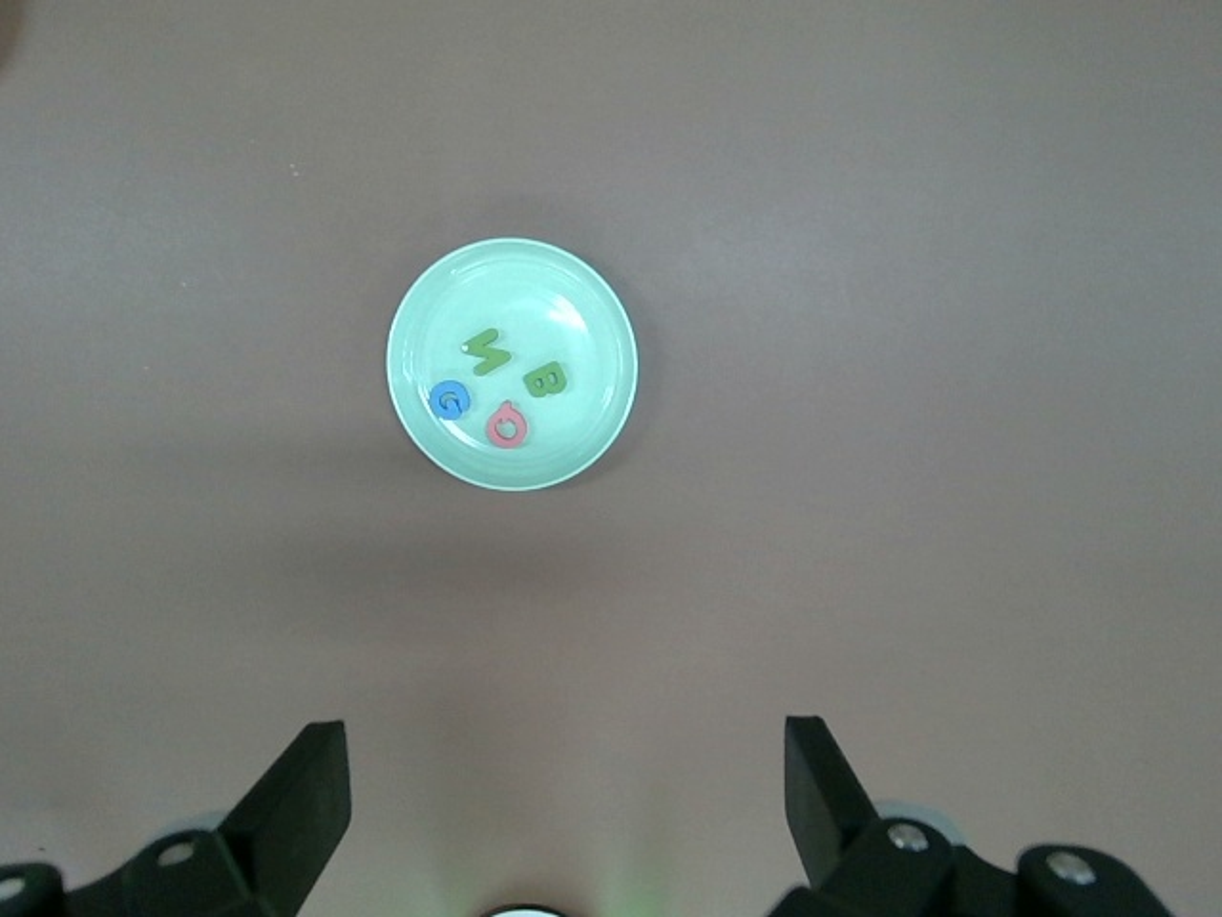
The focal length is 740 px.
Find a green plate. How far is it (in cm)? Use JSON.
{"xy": [573, 323], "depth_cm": 60.0}
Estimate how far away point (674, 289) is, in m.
0.597
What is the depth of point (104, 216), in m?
0.593
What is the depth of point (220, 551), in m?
0.637
